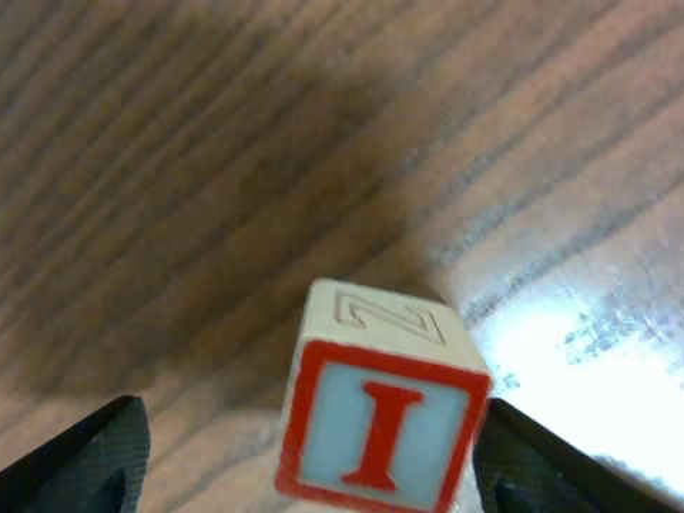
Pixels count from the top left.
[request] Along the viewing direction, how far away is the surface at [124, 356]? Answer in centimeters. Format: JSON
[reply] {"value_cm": 10.4}
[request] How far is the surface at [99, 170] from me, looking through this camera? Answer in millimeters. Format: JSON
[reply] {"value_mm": 94}
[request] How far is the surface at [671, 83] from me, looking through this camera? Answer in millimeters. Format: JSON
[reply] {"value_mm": 90}
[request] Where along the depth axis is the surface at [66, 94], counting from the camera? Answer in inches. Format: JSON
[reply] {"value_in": 3.6}
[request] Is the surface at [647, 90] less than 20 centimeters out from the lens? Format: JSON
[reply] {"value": true}
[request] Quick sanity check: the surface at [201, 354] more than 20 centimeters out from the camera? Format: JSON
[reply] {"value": false}
